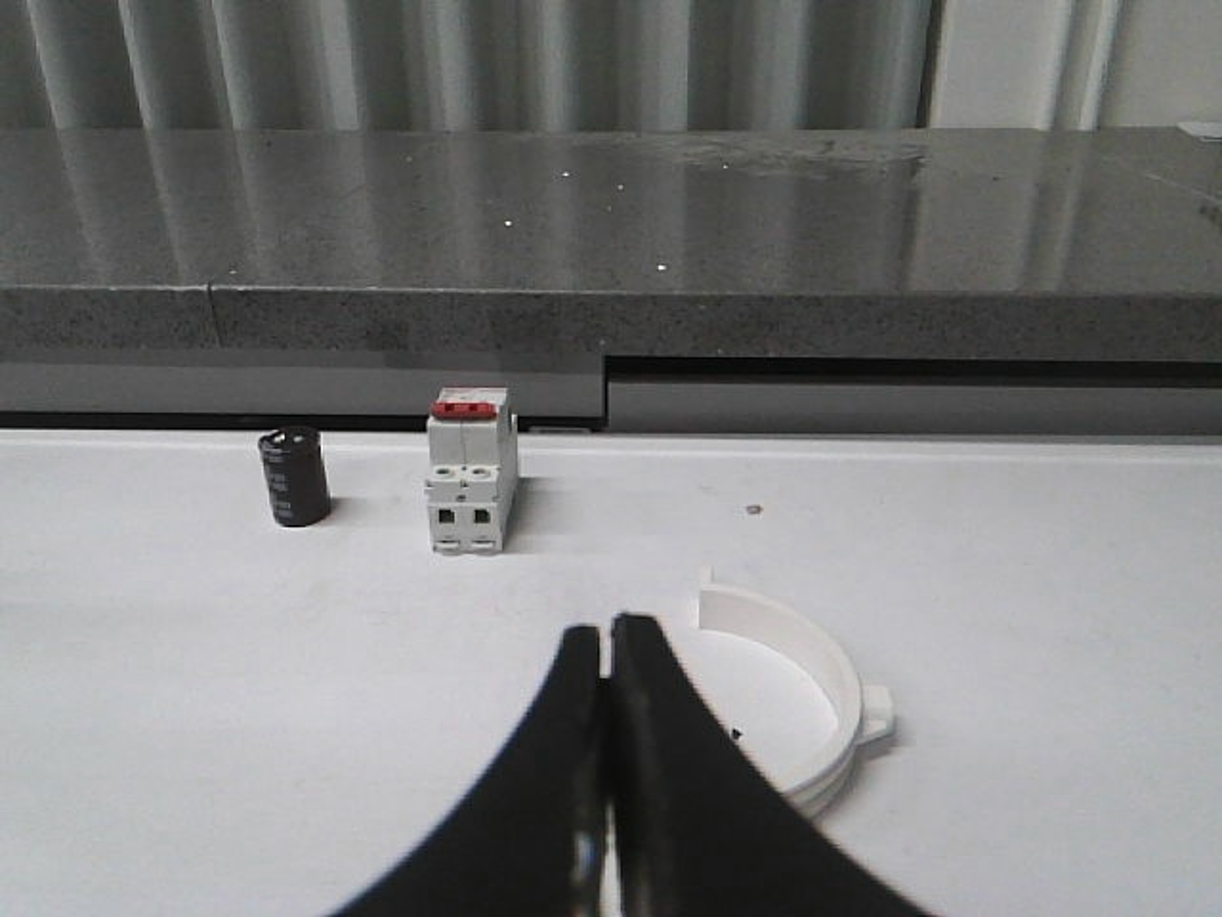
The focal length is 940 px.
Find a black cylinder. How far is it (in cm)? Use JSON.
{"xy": [291, 449], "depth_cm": 47.8}
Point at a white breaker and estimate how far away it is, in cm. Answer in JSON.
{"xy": [472, 428], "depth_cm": 46.1}
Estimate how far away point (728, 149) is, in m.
0.93
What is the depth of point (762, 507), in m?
0.51
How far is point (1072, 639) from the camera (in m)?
0.41
